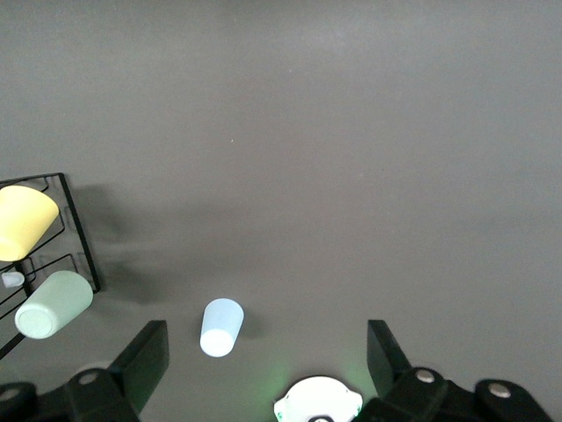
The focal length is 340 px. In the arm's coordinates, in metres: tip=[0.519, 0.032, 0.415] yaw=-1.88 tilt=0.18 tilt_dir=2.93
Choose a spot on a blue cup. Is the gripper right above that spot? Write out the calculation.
Blue cup: at (220, 326)
Going straight down, the gripper lands at: (269, 175)
Gap right in the picture ≈ -0.089 m
Gap up in the picture ≈ -0.249 m
Picture right, in the arm's axes = (cos(yaw), sin(yaw)) = (cos(-1.88), sin(-1.88)) = (-0.304, -0.953)
Picture up, in the arm's axes = (-sin(yaw), cos(yaw)) = (0.953, -0.304)
Move = gap right × picture right + gap up × picture up = -0.089 × (-0.304, -0.953) + (-0.249) × (0.953, -0.304) = (-0.210, 0.161) m
Goal = tip + move = (0.519, 0.032) + (-0.210, 0.161) = (0.309, 0.193) m
Length of the move = √((-0.210)² + 0.161²) = 0.265 m
Lined up (within 0.02 m)? 0.265 ≥ 0.02, so no
